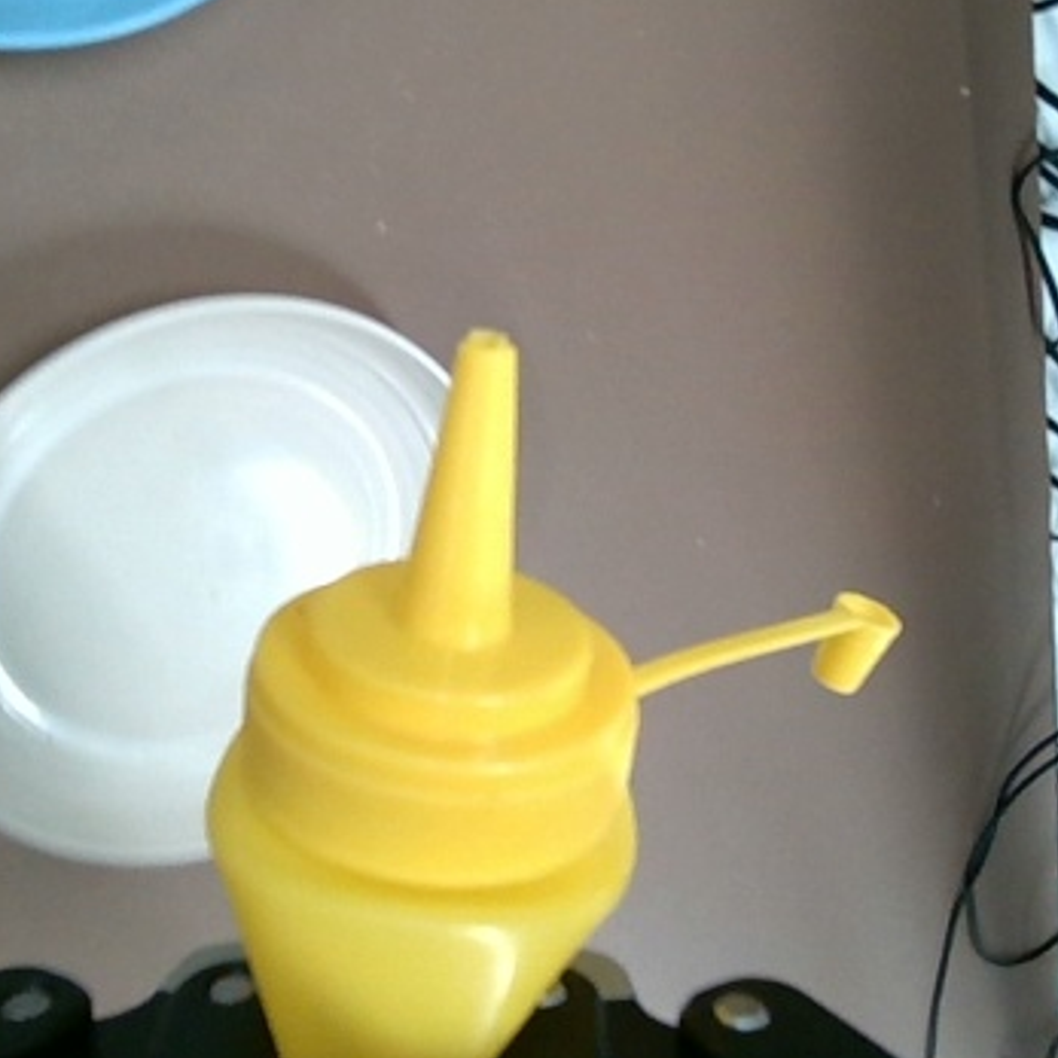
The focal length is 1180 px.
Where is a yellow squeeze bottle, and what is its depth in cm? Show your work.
Location: (419, 818)
Edges: (255, 655), (612, 911)
Apparent size = sqrt((612 - 255)^2 + (911 - 655)^2) = 439 px
True size ≈ 4.0 cm
Distance from the camera = focal length * true size / apparent size = 1180 * 4.0 / 439 = 10.8 cm
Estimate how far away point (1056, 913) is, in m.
0.881
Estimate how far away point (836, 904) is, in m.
0.699
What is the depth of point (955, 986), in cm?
84.0
